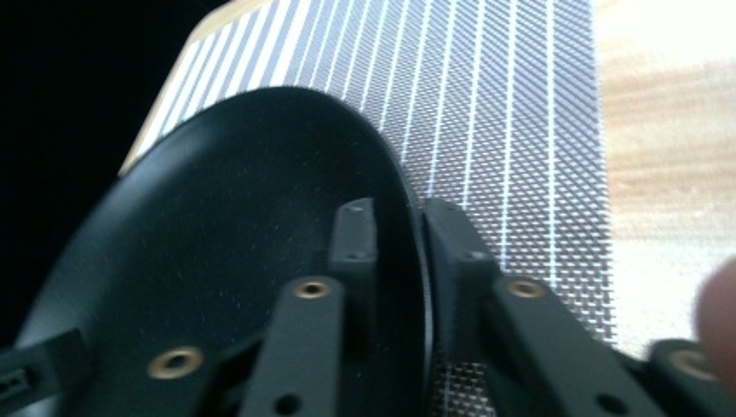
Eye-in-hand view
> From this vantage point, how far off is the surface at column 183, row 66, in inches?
12.6 inches.
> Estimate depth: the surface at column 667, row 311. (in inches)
3.2 inches.
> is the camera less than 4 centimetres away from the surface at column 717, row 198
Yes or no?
No.
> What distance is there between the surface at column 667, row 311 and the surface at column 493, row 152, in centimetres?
6.2 centimetres.
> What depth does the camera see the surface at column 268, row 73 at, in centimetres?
22.8 centimetres.
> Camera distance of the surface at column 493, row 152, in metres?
0.121 metres.
